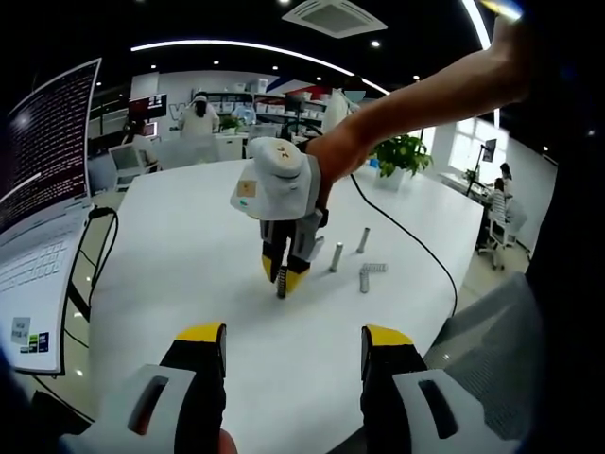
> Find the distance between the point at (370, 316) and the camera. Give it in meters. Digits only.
0.279
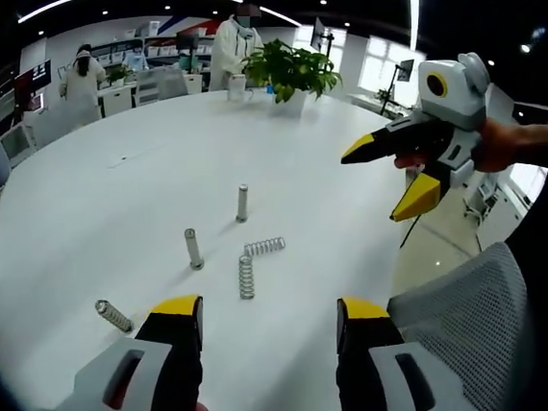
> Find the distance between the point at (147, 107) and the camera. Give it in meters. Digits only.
0.793
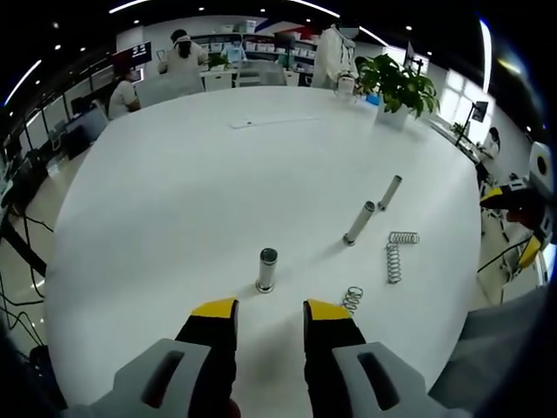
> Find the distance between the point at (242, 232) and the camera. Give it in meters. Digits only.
0.199
